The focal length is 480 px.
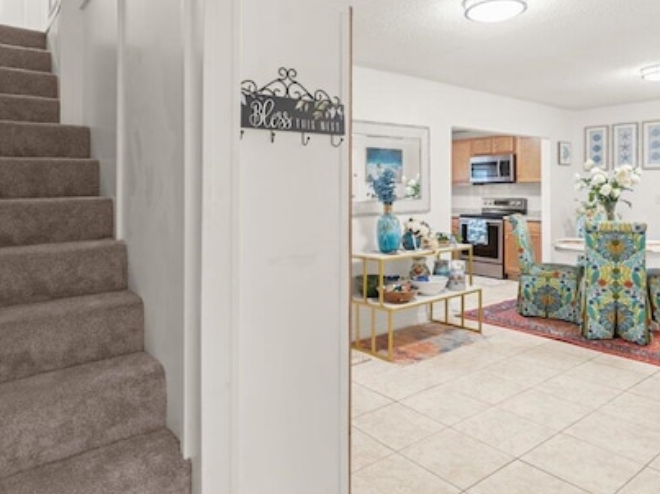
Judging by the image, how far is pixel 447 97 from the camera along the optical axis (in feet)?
17.8

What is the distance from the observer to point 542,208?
7.04m

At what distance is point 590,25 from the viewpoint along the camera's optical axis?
3508 mm

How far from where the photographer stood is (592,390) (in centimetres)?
337

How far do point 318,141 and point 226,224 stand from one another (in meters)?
0.52

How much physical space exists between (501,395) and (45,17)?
18.3 feet

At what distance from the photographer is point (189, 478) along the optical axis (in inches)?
65.8

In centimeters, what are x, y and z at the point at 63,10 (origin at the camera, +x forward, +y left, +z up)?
(312, 181, 161)

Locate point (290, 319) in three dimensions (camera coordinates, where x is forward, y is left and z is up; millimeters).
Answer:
(1842, 150, -269)

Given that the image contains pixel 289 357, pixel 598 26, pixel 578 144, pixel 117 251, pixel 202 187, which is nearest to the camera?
pixel 202 187

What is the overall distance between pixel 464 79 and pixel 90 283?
448cm

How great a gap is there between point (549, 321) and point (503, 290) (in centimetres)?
169

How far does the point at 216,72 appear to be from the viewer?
153 centimetres

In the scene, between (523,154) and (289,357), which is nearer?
(289,357)

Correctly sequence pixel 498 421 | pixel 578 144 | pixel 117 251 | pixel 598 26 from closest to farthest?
pixel 117 251 < pixel 498 421 < pixel 598 26 < pixel 578 144

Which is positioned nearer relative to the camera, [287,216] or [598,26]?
[287,216]

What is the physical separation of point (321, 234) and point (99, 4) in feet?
6.47

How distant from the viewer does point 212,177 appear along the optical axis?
5.08ft

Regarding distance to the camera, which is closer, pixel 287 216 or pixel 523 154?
pixel 287 216

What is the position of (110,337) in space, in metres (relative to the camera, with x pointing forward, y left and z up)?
(1.95, 0.88, -0.36)

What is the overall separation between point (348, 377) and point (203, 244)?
34.1 inches

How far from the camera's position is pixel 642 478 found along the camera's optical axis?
2366 millimetres

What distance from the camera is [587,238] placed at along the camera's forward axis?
4353mm
